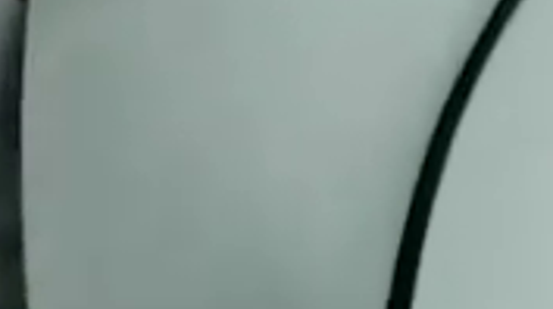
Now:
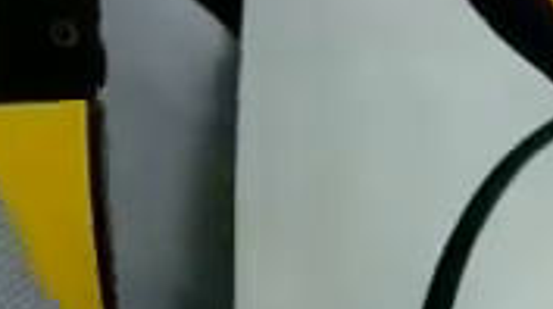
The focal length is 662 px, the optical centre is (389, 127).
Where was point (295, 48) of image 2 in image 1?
[82, 0]
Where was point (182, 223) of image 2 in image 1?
out of view
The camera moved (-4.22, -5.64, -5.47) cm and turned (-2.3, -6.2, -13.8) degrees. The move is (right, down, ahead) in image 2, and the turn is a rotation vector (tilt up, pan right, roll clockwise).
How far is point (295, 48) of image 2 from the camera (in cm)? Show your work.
Match in image 1: (82, 0)
Lens distortion: too large to triangulate
Depth ≈ 34.1 cm
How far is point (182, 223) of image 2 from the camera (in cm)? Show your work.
Match in image 1: out of view, so can't triangulate
Depth ≈ 29.4 cm
